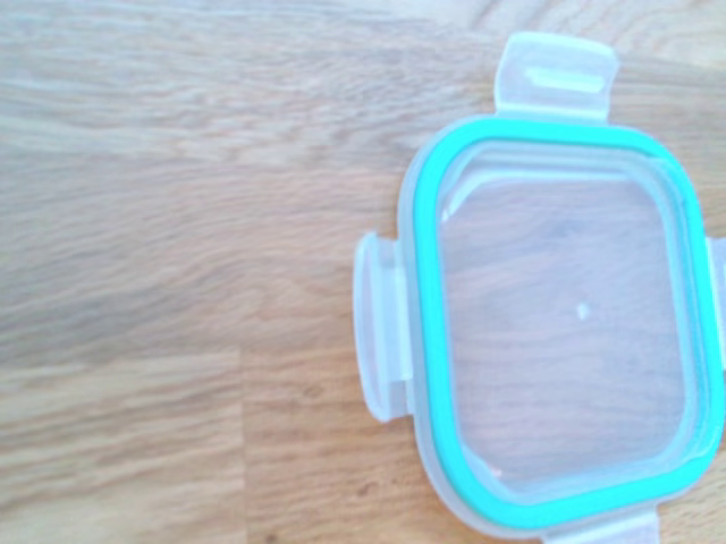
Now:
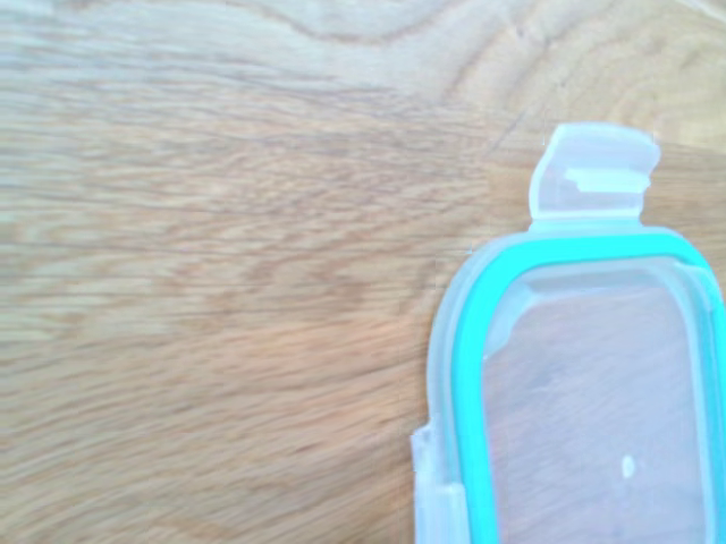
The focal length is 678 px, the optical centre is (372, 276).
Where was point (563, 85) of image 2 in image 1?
[574, 17]
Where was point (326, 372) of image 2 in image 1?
[388, 200]
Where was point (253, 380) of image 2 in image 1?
[340, 198]
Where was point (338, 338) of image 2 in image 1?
[396, 180]
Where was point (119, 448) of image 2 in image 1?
[262, 223]
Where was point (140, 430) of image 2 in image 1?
[273, 215]
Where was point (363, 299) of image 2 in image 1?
[414, 158]
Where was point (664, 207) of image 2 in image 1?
[673, 115]
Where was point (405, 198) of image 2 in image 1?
[443, 93]
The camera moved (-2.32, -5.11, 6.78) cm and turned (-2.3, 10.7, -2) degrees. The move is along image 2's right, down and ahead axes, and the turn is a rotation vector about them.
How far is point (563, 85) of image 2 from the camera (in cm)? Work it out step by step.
Same point in image 1: (574, 17)
Lens distortion: small
Without the rotation = (574, 17) rotated by (2.3, -10.7, 2) degrees = (453, 1)
Disparity in x = 453 - 563 = -110 px
Pixels from centre = 453 - 372 = 81 px
Depth = (focal length · move right - pixels from centre · move ahead) / disparity = (678 · (-2.32) - 81 · 6.78) / (-110) = (-1572.96 - 549.18) / (-110) = -2122.14 / (-110) = 19.3 cm
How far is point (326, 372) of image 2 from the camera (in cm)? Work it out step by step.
Same point in image 1: (388, 200)
Lens distortion: small
Without the rotation = (388, 200) rotated by (2.3, -10.7, 2) degrees = (263, 169)
Disparity in y = 169 - 372 = -203 px
Pixels from centre = 169 - 276 = -107 px
Depth = (focal length · move down - pixels from centre · move ahead) / disparity = (678 · (-5.11) - (-107) · 6.78) / (-203) = (-3464.58 - (-725.46)) / (-203) = -2739.12 / (-203) = 13.5 cm
